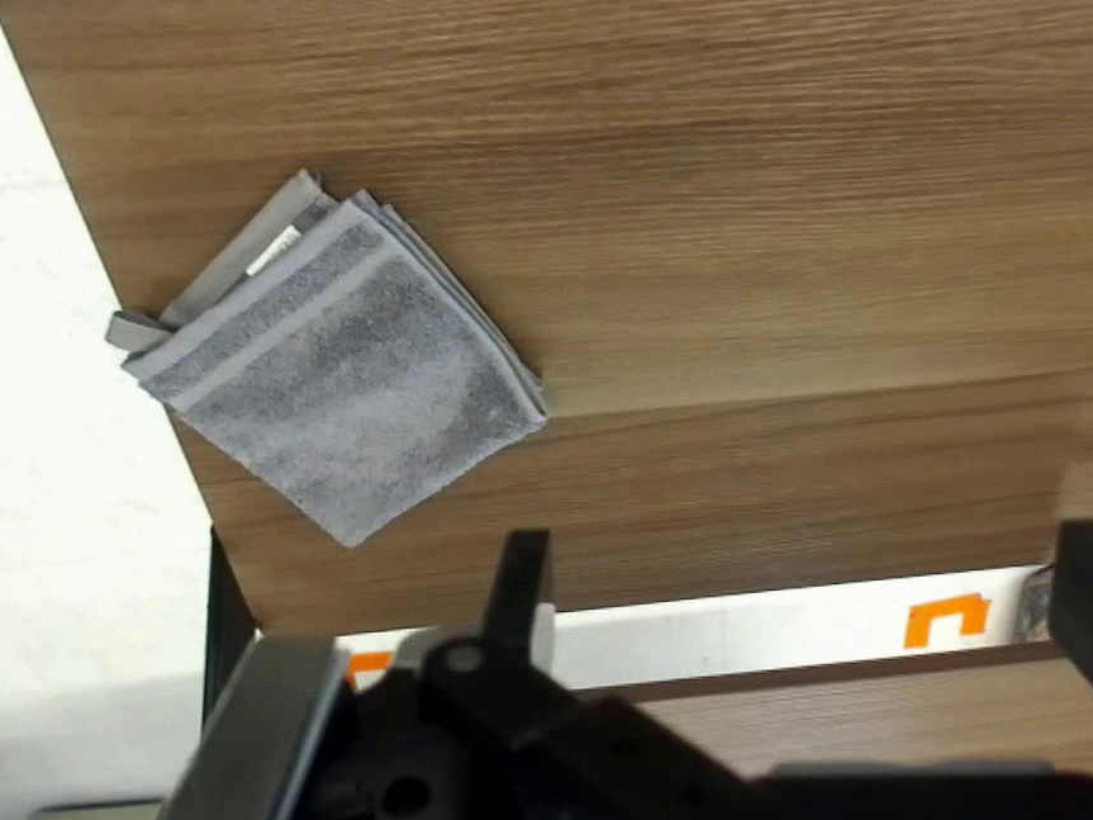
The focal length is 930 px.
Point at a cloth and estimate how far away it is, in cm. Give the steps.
Position in the image: (342, 371)
Edge pixels: (223, 254), (450, 480)
Apparent size = sqrt((450 - 223)^2 + (480 - 254)^2) = 320 px
True size ≈ 17.0 cm
Distance = focal length * true size / apparent size = 930 * 17.0 / 320 = 49.4 cm
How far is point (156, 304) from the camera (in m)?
0.50
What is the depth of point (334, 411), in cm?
51.5
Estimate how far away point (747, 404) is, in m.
0.58
